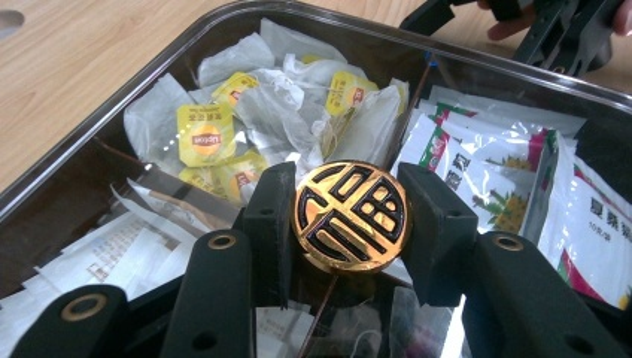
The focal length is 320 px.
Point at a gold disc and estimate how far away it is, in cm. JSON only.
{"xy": [349, 220], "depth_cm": 8.3}
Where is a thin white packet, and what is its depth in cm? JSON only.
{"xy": [249, 55], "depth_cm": 19.6}
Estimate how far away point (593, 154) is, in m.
0.164
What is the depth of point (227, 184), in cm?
15.4
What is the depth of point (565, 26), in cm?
17.5
